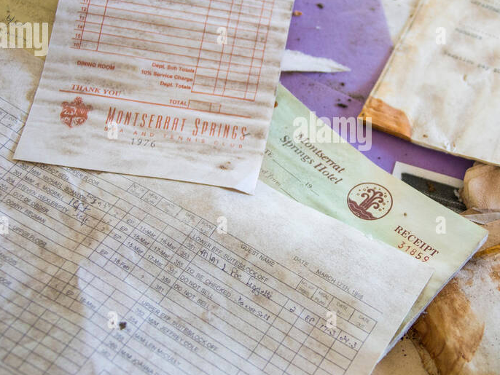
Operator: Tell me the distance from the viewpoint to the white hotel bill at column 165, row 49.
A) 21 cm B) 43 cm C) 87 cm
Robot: B
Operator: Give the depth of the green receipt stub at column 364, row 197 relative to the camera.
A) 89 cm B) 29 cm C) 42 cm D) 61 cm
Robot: C
